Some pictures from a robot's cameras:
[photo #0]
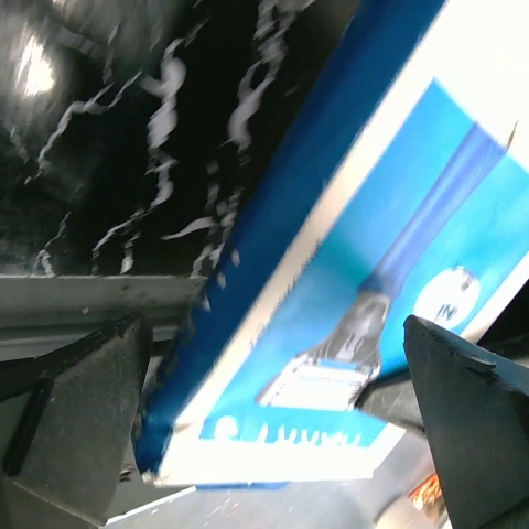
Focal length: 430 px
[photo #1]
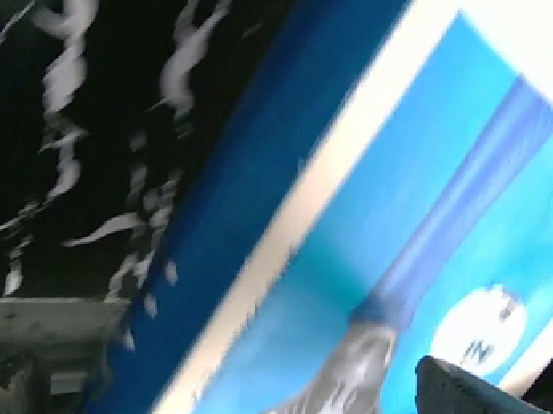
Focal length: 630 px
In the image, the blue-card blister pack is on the right.
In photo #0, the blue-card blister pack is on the right.
